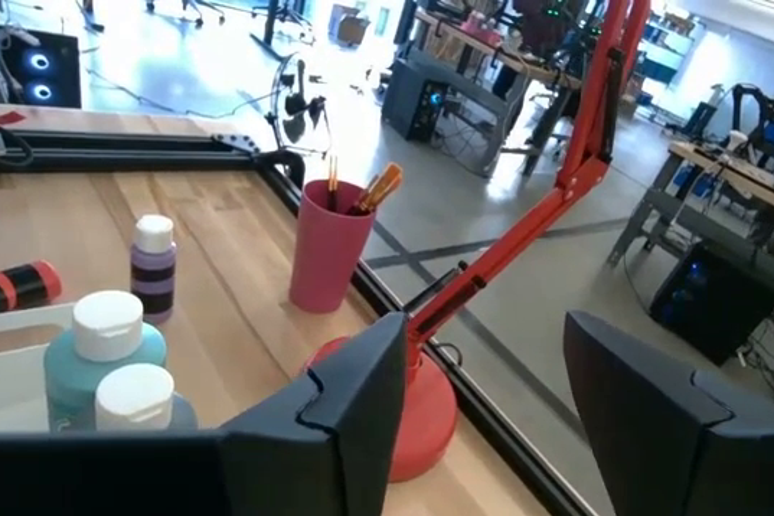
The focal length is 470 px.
1. If you ran a tape measure from the lens to each object, which of the white cap at (134, 391) or the red cup would give the smaller reading?
the white cap
2. With two side-by-side cameras at this spot, which would have the bigger pixel offset between views: the red cup or the white cap at (134, 391)?
the white cap
3. Suppose a robot must pull the white cap at (134, 391), not push it, so it lines up with the image centre. Which side of the white cap at (134, 391) should the gripper hold, left or right?
right
4. Hauling the white cap at (134, 391) over to the red cup, which side of the white cap at (134, 391) is the leading side, left or right?
right
5. Would pushing the red cup toward the gripper mean moving it leftward in the camera's view?
no
